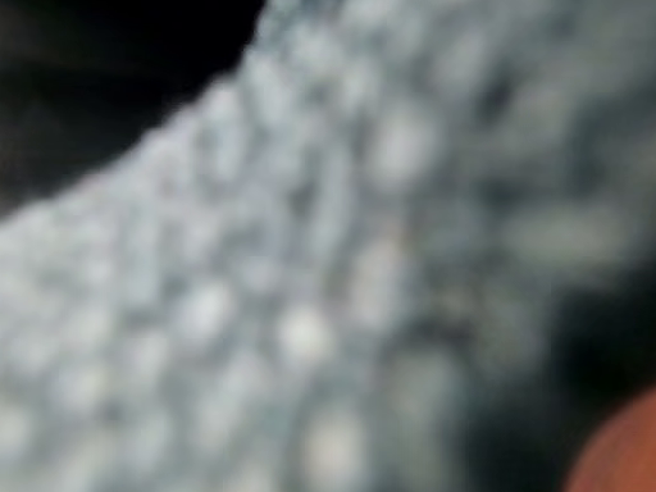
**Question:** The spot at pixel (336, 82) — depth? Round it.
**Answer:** 4 centimetres

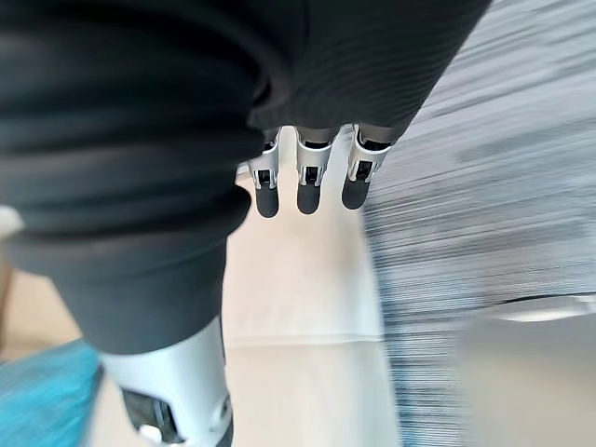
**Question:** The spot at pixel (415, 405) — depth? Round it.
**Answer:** 53 centimetres

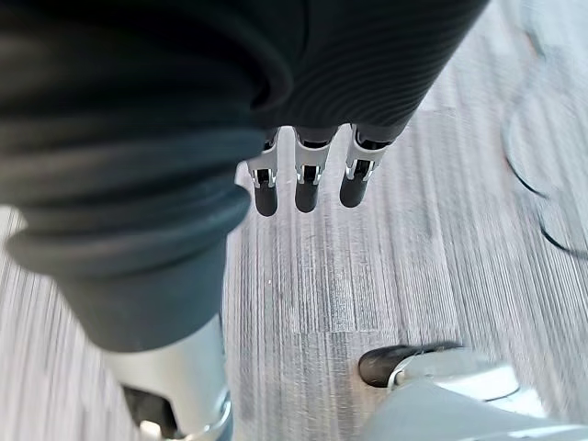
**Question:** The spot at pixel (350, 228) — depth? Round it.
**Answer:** 61 centimetres

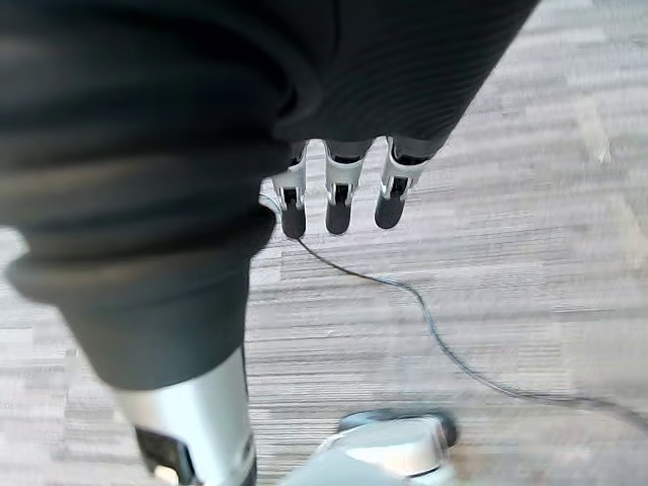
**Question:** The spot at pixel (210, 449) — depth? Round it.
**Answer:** 6 centimetres

